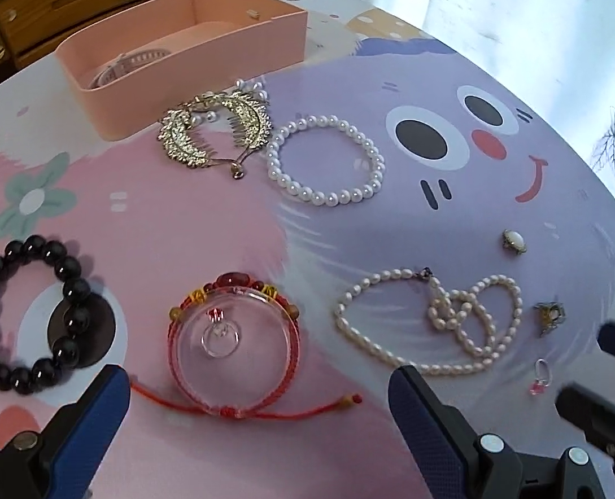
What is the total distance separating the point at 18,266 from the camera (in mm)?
152

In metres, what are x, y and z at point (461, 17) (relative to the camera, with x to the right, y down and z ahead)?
(0.179, -0.255, 0.292)

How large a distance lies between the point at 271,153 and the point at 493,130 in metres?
0.200

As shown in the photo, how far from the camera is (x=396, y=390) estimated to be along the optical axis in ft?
0.353

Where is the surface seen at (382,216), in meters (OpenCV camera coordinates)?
(0.043, -0.019, 0.195)

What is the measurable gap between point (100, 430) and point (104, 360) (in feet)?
0.238

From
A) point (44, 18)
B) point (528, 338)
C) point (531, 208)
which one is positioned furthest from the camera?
point (44, 18)

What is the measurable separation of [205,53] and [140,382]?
204 millimetres

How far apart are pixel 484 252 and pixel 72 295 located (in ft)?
0.752

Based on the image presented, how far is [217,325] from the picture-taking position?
15.3 cm

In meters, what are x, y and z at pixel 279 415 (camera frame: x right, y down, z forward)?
(-0.011, 0.071, 0.137)

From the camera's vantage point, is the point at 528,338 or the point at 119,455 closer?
the point at 119,455

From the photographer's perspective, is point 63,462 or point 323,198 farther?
point 323,198

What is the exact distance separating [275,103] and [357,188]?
0.311 feet

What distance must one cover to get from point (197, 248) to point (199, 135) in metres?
0.085

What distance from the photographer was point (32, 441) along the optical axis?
0.053 meters

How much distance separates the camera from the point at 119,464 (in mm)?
115

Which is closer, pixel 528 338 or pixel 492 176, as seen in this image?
pixel 528 338

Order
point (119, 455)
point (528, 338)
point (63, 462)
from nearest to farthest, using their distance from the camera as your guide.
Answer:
point (63, 462) < point (119, 455) < point (528, 338)

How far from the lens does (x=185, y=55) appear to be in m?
0.190

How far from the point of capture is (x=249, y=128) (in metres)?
0.214

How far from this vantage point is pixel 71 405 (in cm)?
7.1

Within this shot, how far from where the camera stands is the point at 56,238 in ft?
0.537
